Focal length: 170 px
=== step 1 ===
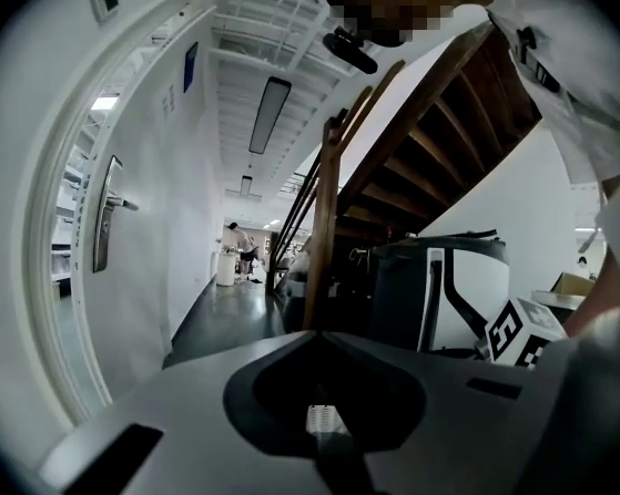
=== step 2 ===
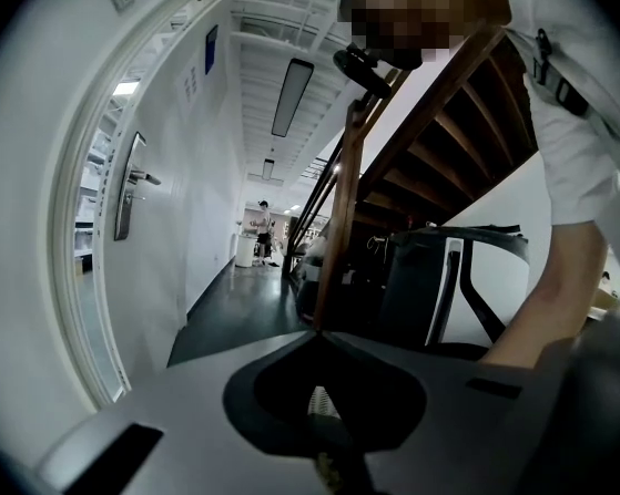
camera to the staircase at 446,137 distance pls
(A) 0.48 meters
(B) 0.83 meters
B
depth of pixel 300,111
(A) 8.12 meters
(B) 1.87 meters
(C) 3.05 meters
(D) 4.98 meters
B
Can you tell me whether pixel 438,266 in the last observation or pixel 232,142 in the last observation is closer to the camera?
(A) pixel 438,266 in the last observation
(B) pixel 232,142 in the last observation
A
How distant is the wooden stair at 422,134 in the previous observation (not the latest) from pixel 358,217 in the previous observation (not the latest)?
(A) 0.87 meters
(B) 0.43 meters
A
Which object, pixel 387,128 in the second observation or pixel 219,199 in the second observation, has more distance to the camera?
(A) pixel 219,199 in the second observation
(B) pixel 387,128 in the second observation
A
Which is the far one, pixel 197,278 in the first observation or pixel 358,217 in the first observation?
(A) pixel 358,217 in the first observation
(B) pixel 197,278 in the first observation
B
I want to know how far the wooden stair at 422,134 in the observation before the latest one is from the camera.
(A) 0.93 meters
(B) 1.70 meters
A
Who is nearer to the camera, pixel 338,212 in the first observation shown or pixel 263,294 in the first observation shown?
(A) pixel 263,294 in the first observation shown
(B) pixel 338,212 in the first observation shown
B
